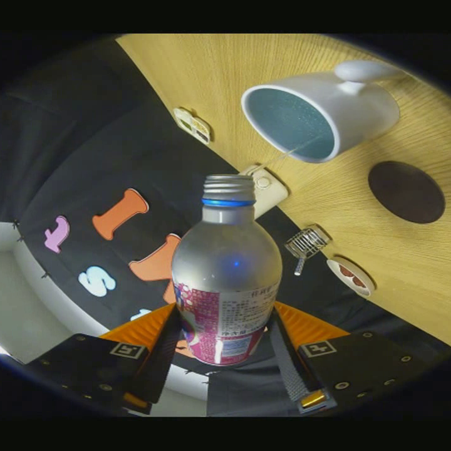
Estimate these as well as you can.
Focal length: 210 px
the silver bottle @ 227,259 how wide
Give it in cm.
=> 5.9 centimeters.
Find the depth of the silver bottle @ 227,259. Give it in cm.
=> 9.5 centimeters.
